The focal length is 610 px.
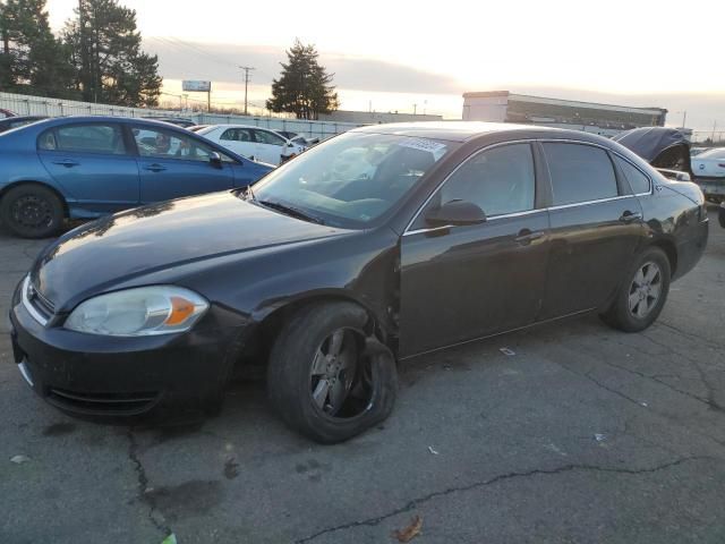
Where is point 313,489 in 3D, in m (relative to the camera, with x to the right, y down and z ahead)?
(-0.22, 0.95, 2.65)

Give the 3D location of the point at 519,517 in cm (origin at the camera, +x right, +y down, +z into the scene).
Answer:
(66, 103, 255)

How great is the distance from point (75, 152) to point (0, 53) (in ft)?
181

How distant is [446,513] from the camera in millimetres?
2541

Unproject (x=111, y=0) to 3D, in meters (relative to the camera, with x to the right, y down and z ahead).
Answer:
(-25.99, -28.10, 62.97)

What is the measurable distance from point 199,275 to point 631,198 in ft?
10.9

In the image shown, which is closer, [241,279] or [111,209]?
[241,279]

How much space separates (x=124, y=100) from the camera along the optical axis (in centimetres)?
6469

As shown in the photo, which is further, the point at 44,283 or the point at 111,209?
the point at 111,209

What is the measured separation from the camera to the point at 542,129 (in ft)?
13.6

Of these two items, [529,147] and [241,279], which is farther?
[529,147]

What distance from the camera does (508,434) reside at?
127 inches

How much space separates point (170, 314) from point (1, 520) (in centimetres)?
99

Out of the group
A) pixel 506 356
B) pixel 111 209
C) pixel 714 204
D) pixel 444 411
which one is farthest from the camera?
pixel 714 204

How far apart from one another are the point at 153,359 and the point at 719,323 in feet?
16.1

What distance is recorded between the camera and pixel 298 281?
2.87 metres

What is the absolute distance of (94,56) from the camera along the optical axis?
62.7 m

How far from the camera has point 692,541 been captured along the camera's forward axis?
2.46 m

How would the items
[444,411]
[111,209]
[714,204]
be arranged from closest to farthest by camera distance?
[444,411] → [111,209] → [714,204]

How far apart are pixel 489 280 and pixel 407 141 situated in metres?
1.04

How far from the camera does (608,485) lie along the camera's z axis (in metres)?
2.81

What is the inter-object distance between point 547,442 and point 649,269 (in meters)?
2.25

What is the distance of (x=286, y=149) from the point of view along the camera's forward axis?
18.3 m
